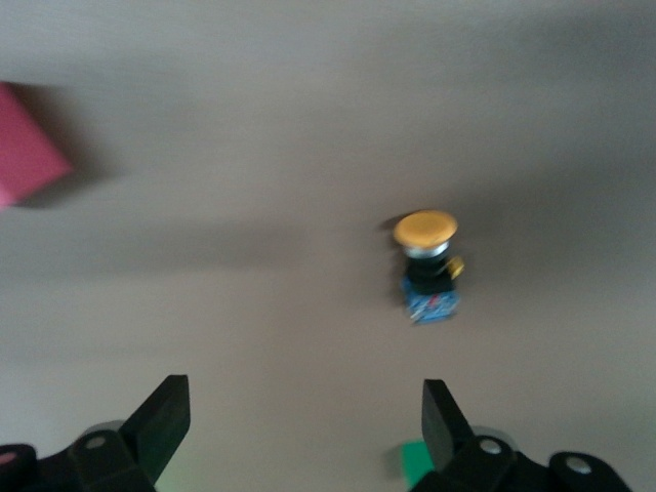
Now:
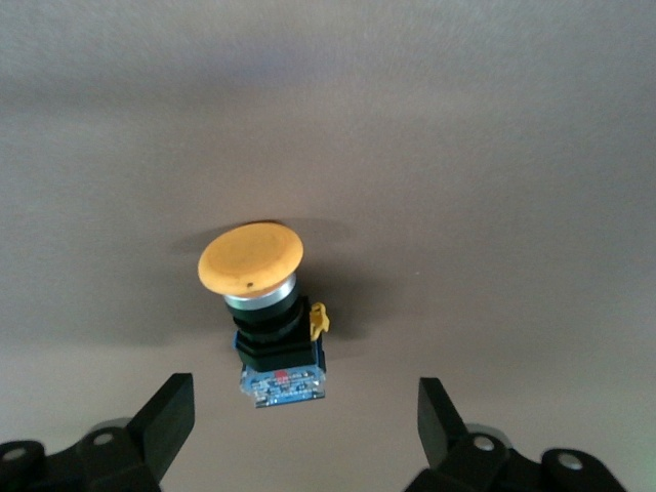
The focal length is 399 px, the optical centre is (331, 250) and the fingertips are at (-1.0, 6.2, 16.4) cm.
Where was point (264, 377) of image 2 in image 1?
[423, 302]
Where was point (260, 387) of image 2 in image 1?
[419, 310]
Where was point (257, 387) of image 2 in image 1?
[417, 309]
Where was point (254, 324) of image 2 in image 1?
[421, 267]
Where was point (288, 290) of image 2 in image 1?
[442, 248]
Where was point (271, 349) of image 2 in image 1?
[428, 283]
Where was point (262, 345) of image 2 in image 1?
[424, 280]
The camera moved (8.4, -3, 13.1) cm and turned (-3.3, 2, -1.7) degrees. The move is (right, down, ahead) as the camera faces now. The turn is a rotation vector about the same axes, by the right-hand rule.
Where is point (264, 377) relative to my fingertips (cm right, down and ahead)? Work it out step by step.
Match in image 1: (423, 302)
Lens distortion: small
Corrected for the turn = (423, 302) rotated by (3.3, -2, 1.7) degrees = (407, 281)
Shift in x = 407 - 264 = 143 px
Pixels from centre = 407 - 331 = 76 px
Depth = (focal length * move right - pixels from centre * move ahead) / shift = (399 * 8.4 - 76 * 13.1) / 143 = (3351.6 - 995.6) / 143 = 2356 / 143 = 16.5 cm
Right of the camera = (x - centre x) * depth / focal length = (264 - 331) * 16.5 / 399 = -2.8 cm
Down from the camera = (y - centre y) * depth / focal length = (377 - 250) * 16.5 / 399 = 5.3 cm
Offset = (right, down, depth) - fingertips = (-2.8, 5.3, 16.5) - (-1.0, 6.2, 16.4) = (-1.8, -0.9, 0.1) cm
Would closing now pinch that exact spot? yes
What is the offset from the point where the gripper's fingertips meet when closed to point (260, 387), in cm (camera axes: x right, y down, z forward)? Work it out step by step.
Match in image 1: (419, 310)
Lens distortion: small
Corrected for the turn = (419, 310) rotated by (3.3, -2, 1.7) degrees = (402, 289)
Shift in x = 402 - 260 = 142 px
Pixels from centre = 402 - 331 = 71 px
Depth = (focal length * move right - pixels from centre * move ahead) / shift = (399 * 8.4 - 71 * 13.1) / 142 = (3351.6 - 930.1) / 142 = 2421.5 / 142 = 17.1 cm
Right of the camera = (x - centre x) * depth / focal length = (260 - 331) * 17.1 / 399 = -3.0 cm
Down from the camera = (y - centre y) * depth / focal length = (387 - 250) * 17.1 / 399 = 5.9 cm
Offset = (right, down, depth) - fingertips = (-3.0, 5.9, 17.1) - (-1.0, 6.2, 16.4) = (-2.0, -0.3, 0.7) cm
Would closing now pinch that exact spot? maybe
